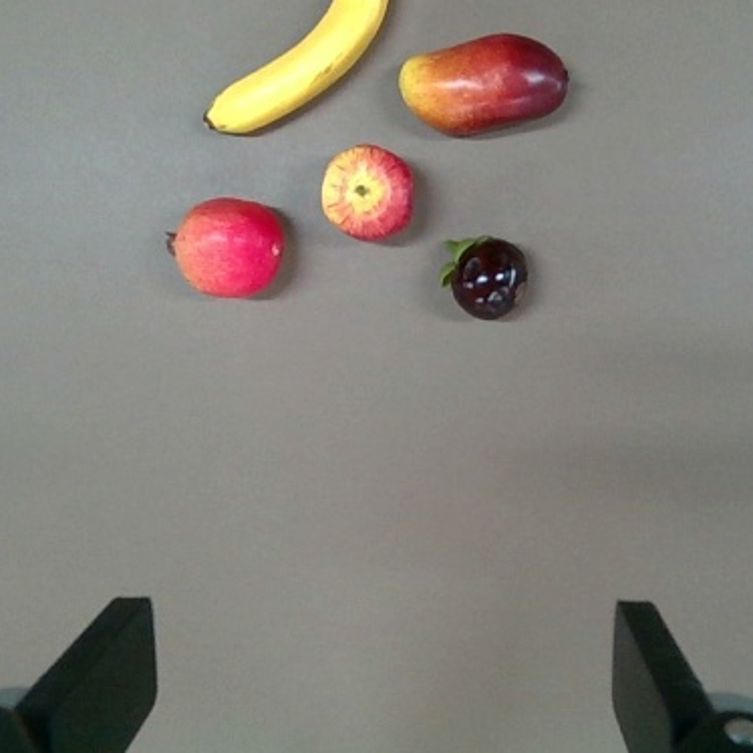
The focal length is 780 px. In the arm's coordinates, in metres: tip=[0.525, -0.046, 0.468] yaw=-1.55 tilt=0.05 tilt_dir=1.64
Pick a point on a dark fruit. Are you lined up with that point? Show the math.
Dark fruit: pixel (488, 276)
Spot straight below the gripper: (450, 370)
Offset right in the image ≈ 0.031 m
Offset up in the image ≈ 0.075 m
Image right, in the arm's axes = (cos(yaw), sin(yaw)) = (cos(-1.55), sin(-1.55)) = (0.021, -1.000)
Image up, in the arm's axes = (-sin(yaw), cos(yaw)) = (1.000, 0.021)
Move = offset right * image right + offset up * image up = 0.031 * (0.021, -1.000) + 0.075 * (1.000, 0.021) = (0.076, -0.029) m
Goal = tip + move = (0.525, -0.046) + (0.076, -0.029) = (0.601, -0.075) m
Length of the move = sqrt(0.076^2 + (-0.029)^2) = 0.081 m
Lined up (within 0.02 m)? 0.081 >= 0.02, so no
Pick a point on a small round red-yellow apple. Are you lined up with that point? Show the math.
Small round red-yellow apple: pixel (367, 196)
Spot straight below the gripper: (450, 370)
Offset right in the image ≈ -0.056 m
Offset up in the image ≈ 0.135 m
Image right, in the arm's axes = (cos(yaw), sin(yaw)) = (cos(-1.55), sin(-1.55)) = (0.021, -1.000)
Image up, in the arm's axes = (-sin(yaw), cos(yaw)) = (1.000, 0.021)
Move = offset right * image right + offset up * image up = -0.056 * (0.021, -1.000) + 0.135 * (1.000, 0.021) = (0.134, 0.059) m
Goal = tip + move = (0.525, -0.046) + (0.134, 0.059) = (0.659, 0.013) m
Length of the move = sqrt(0.134^2 + 0.059^2) = 0.146 m
Lined up (within 0.02 m)? 0.146 >= 0.02, so no
